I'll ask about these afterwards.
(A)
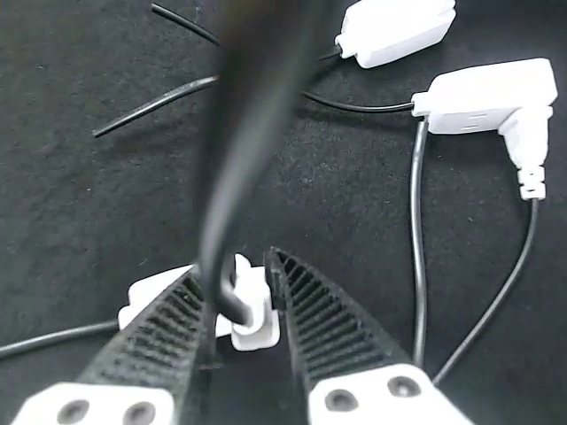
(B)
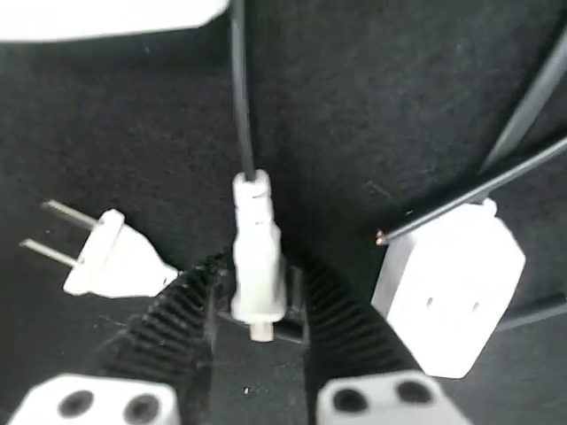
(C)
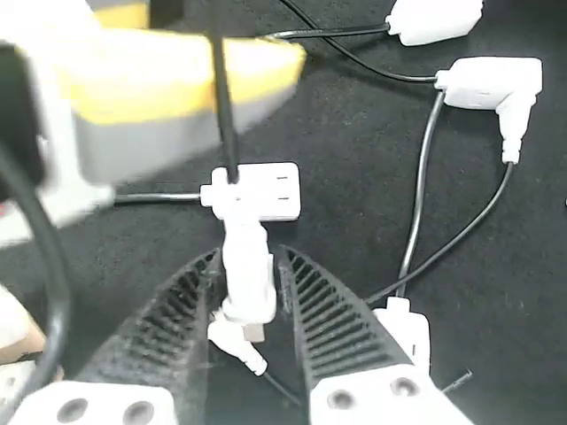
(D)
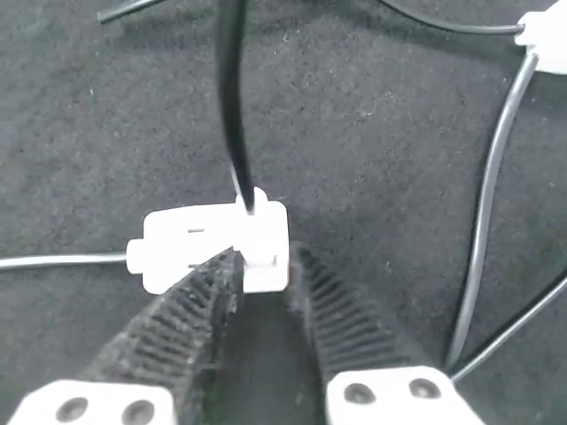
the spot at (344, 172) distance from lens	15 centimeters
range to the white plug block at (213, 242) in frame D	14 centimeters
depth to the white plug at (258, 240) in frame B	11 centimeters
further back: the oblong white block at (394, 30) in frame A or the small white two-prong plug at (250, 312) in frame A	the oblong white block
